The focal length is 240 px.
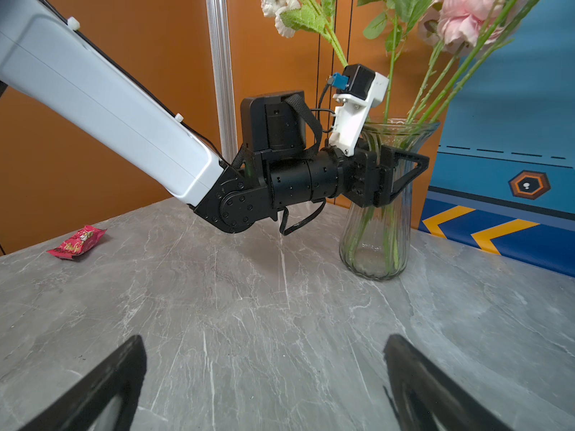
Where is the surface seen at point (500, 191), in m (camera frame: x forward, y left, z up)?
(0.460, -0.368, 0.039)

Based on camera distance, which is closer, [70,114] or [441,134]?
[70,114]

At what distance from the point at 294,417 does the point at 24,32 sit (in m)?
0.35

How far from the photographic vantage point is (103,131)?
181mm

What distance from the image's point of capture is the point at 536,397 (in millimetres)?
258

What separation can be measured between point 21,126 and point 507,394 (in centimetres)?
84.2

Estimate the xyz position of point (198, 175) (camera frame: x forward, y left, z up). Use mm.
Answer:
(227, 87, 37)

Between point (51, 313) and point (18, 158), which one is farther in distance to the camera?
point (18, 158)

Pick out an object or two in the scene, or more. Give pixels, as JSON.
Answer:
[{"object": "clear ribbed glass vase", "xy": [376, 239]}]

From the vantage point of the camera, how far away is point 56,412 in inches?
2.22

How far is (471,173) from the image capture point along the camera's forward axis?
476 millimetres

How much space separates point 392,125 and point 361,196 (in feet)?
0.27

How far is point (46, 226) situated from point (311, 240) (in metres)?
0.61

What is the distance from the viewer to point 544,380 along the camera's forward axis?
27.2cm

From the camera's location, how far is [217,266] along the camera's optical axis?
1.341 ft

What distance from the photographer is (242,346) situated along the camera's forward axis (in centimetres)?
28.5

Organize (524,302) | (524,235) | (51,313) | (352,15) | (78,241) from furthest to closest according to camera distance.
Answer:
(352,15), (524,235), (78,241), (524,302), (51,313)

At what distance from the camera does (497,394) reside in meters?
0.26
